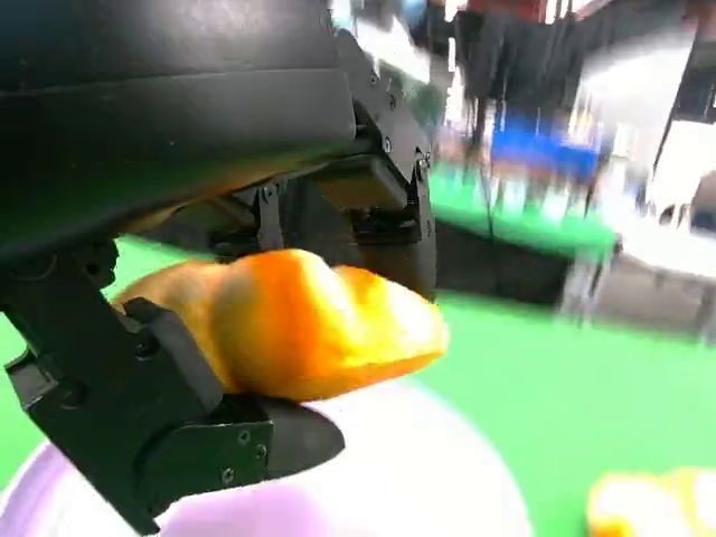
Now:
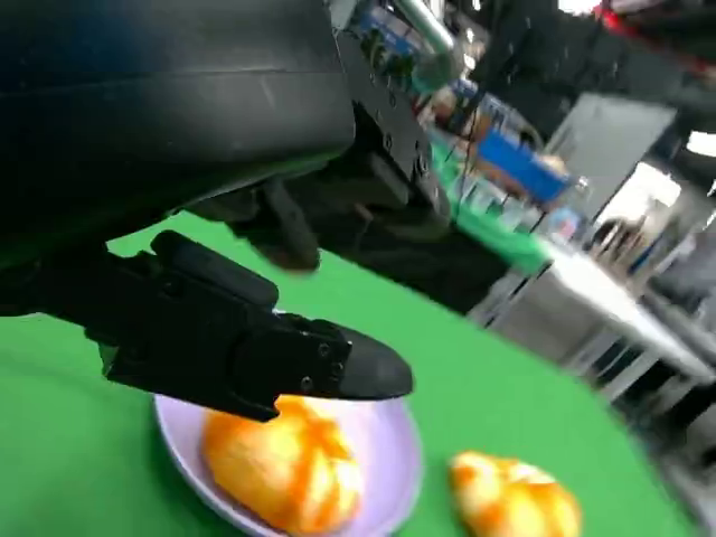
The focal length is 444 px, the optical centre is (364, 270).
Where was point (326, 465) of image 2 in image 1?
out of view
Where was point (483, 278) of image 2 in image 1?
[549, 283]
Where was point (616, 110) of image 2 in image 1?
[624, 70]
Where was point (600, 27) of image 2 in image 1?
[572, 18]
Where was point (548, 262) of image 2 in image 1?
[618, 241]
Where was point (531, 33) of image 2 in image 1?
[508, 48]
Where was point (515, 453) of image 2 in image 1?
[684, 471]
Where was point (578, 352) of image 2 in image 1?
[701, 337]
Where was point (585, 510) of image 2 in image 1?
out of view
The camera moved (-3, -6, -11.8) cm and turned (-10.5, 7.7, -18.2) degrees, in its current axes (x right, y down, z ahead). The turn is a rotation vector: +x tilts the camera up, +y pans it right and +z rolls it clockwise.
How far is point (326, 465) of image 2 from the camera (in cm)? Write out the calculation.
Same point in image 1: out of view, so can't triangulate
Depth ≈ 25.9 cm
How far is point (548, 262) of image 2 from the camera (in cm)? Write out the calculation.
Same point in image 1: (618, 241)
Lens distortion: small
With the camera's turn undone = (618, 241) rotated by (10.5, -7.7, 18.2) degrees = (556, 232)
Parallax in y = 232 - 262 = -30 px
Pixels from centre = 232 - 270 = -38 px
Depth = (focal length × move down - pixels from centre × move ahead) / parallax = (444 × (-6) - (-38) × (-11.8)) / (-30) = (-2664 - 448.4) / (-30) = -3112.4 / (-30) = 103.7 cm
